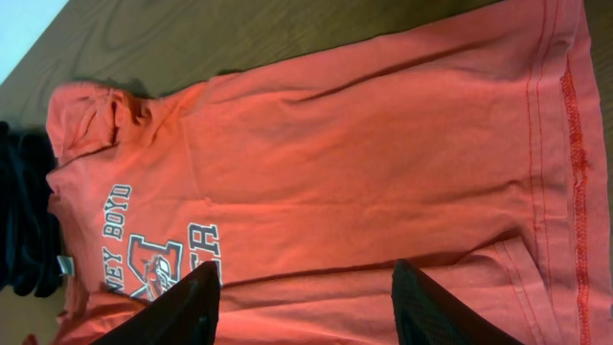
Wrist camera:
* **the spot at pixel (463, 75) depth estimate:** 0.24 m
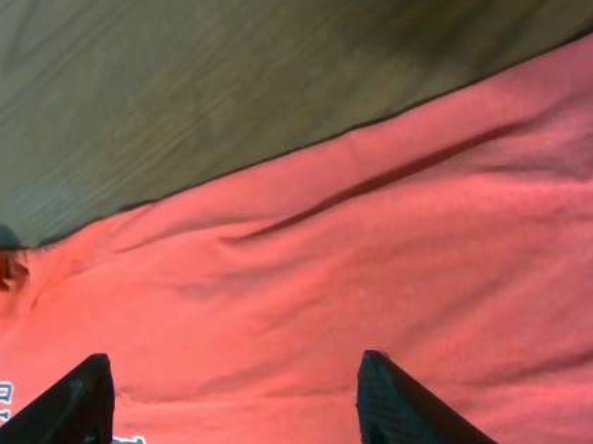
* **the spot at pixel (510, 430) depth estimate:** 0.23 m
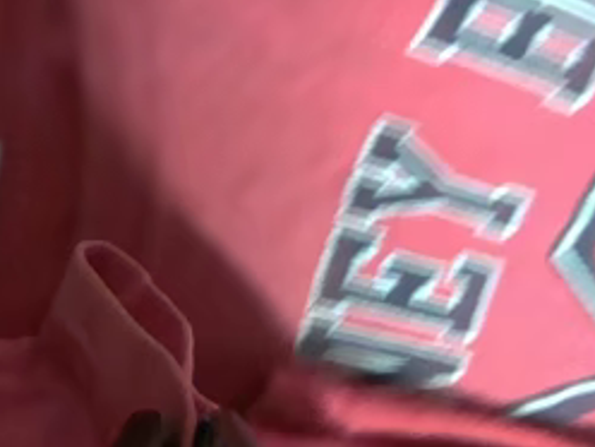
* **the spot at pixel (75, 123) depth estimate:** 0.16 m
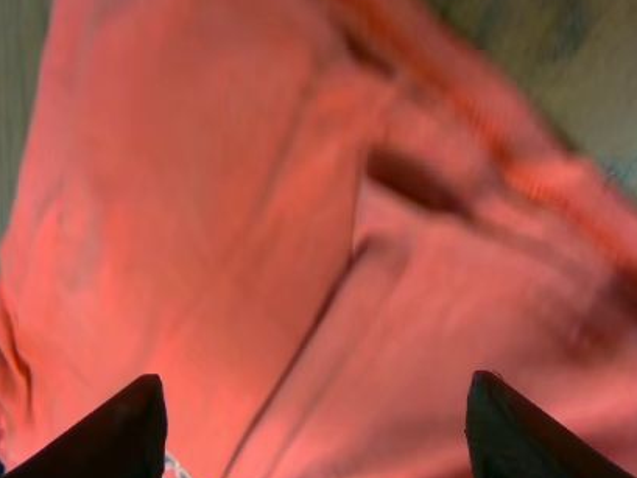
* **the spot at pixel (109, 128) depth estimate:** 0.25 m
